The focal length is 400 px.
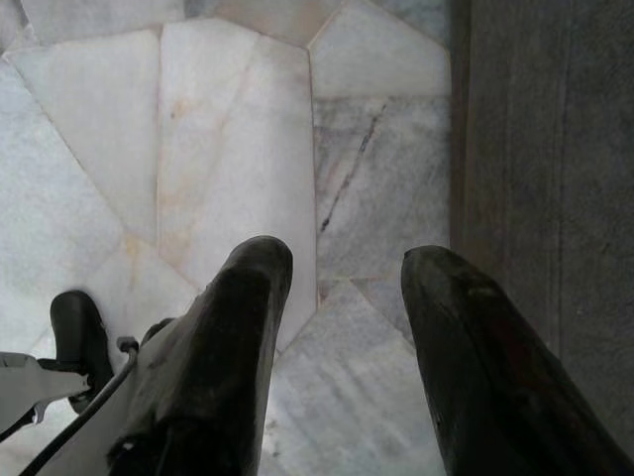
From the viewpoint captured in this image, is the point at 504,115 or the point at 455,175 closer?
the point at 504,115

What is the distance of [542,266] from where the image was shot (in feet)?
1.027

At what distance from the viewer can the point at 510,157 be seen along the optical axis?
34.4 centimetres

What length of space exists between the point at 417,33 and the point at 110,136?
0.522 meters

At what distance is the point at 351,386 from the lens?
2.175ft

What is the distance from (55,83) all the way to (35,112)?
0.185 feet

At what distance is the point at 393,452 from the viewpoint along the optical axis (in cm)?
67.0

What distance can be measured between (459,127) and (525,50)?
0.349 meters

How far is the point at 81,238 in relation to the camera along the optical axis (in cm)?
63.7

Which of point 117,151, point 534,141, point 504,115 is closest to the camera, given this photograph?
point 534,141

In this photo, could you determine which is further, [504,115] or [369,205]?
[369,205]

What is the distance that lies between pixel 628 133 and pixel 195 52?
593 mm

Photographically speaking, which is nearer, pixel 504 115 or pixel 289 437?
pixel 504 115

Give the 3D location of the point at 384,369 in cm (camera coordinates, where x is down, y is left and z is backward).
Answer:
(22.6, -11.3, -66.1)

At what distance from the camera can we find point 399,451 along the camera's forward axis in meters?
0.670

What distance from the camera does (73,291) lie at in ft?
2.069

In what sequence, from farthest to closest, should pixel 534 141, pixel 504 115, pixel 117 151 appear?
pixel 117 151 > pixel 504 115 > pixel 534 141

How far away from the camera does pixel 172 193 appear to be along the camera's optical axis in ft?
2.098

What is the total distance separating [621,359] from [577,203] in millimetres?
106

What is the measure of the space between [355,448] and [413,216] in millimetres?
402

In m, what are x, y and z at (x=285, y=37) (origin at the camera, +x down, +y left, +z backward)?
(-0.315, 0.051, -0.635)

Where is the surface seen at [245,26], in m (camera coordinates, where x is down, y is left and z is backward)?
(-0.331, 0.115, -0.632)

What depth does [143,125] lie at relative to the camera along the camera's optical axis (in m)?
0.633
